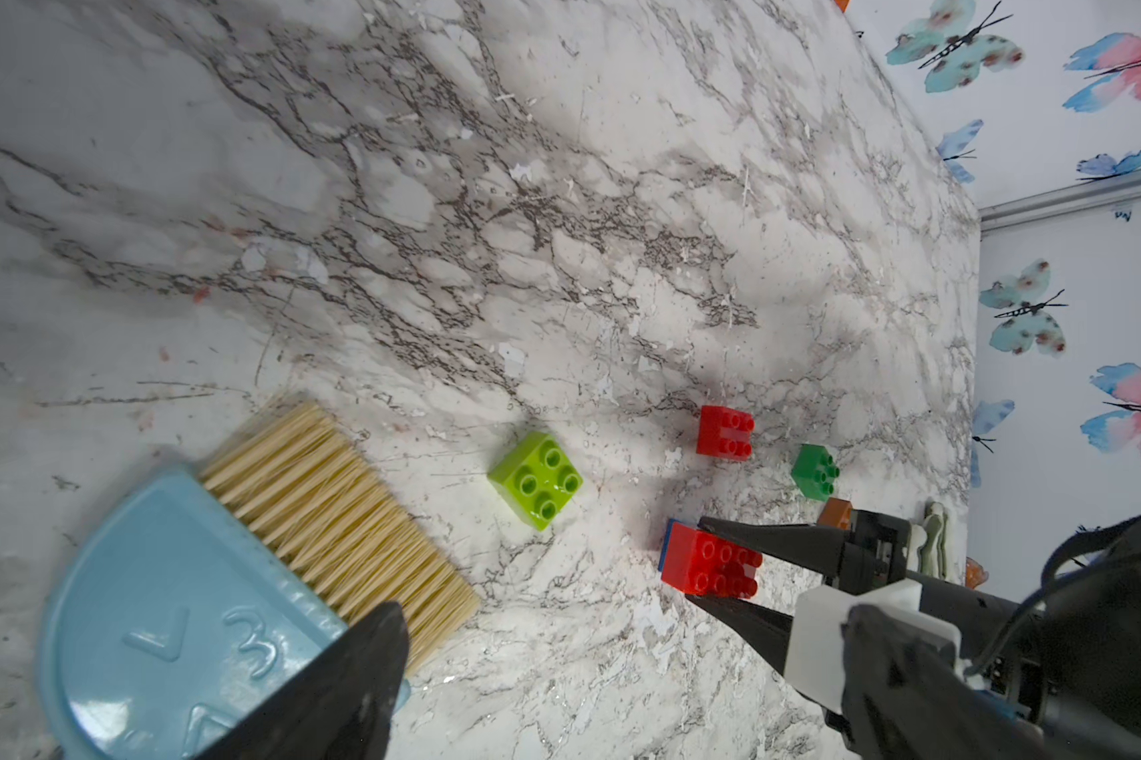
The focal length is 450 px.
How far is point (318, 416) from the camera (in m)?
0.17
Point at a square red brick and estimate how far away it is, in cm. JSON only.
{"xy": [723, 433], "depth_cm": 29.5}
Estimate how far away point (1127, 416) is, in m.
0.63
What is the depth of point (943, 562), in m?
0.55
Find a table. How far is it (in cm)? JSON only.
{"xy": [459, 167], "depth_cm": 21.3}
